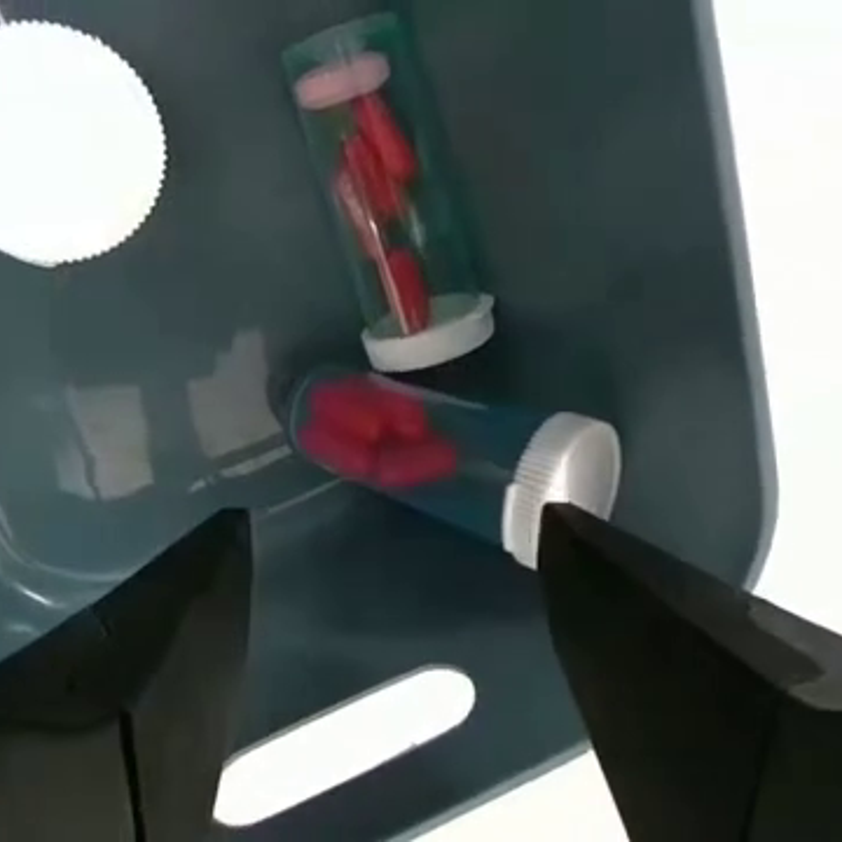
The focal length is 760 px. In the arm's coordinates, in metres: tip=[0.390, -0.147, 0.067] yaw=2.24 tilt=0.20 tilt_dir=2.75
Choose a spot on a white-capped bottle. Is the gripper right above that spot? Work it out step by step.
White-capped bottle: pixel (45, 143)
Going straight down, the gripper lands at: (356, 459)
Gap right in the picture ≈ -0.045 m
Gap up in the picture ≈ 0.055 m
Picture right, in the arm's axes = (cos(yaw), sin(yaw)) = (cos(2.24), sin(2.24)) = (-0.620, 0.784)
Picture up, in the arm's axes = (-sin(yaw), cos(yaw)) = (-0.784, -0.620)
Move = gap right * picture right + gap up * picture up = -0.045 * (-0.620, 0.784) + 0.055 * (-0.784, -0.620) = (-0.015, -0.069) m
New position = tip + move = (0.390, -0.147) + (-0.015, -0.069) = (0.375, -0.216) m
Distance to move = sqrt((-0.015)^2 + (-0.069)^2) = 0.071 m
Lined up (within 0.02 m)? 0.071 >= 0.02, so no
